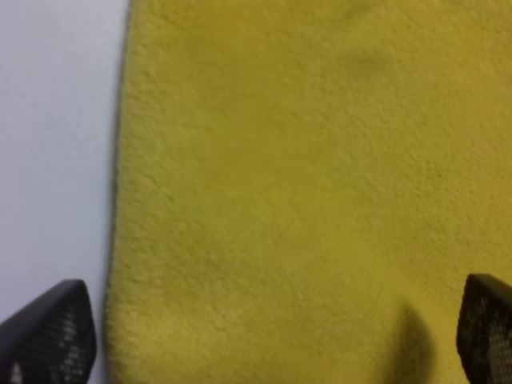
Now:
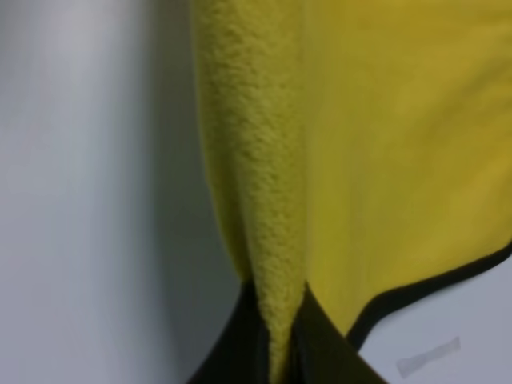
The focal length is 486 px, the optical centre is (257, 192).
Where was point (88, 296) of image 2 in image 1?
out of view
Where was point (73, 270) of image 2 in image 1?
out of view
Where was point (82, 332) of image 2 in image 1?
out of view
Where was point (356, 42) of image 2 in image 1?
out of view
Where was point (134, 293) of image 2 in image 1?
out of view
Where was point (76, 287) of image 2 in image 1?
out of view
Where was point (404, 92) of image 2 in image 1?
out of view
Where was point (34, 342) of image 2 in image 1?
out of view
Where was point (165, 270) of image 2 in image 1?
out of view
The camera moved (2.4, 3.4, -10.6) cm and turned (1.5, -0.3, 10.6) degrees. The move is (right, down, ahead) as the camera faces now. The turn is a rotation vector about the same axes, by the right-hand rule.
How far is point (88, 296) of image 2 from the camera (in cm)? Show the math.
Same point in image 1: out of view, so can't triangulate
Depth ~ 20.2 cm
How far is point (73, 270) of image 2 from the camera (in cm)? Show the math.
Same point in image 1: out of view, so can't triangulate
Depth ~ 20.0 cm
